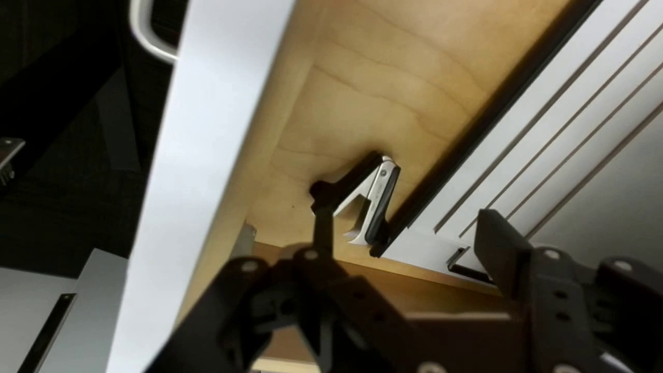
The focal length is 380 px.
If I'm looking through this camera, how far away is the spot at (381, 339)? Roughly 3.1 inches.
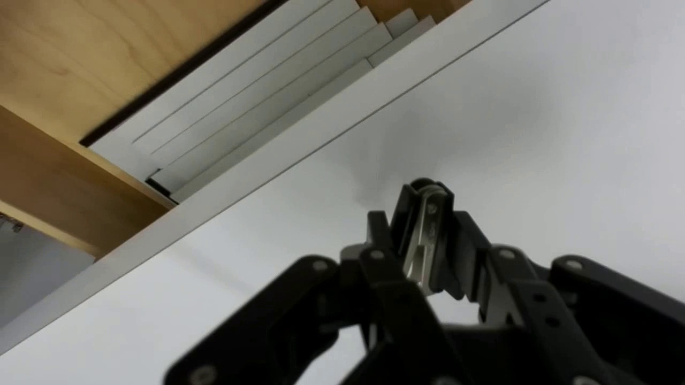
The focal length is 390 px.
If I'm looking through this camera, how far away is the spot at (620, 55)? Roughly 7.1 inches.
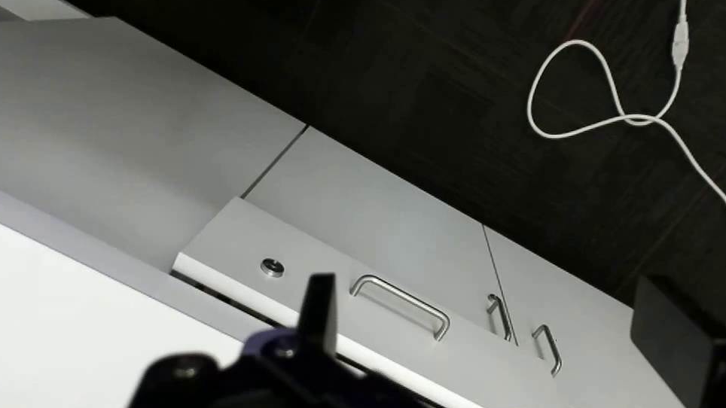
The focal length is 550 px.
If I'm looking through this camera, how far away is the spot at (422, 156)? Roughly 51.6 inches.
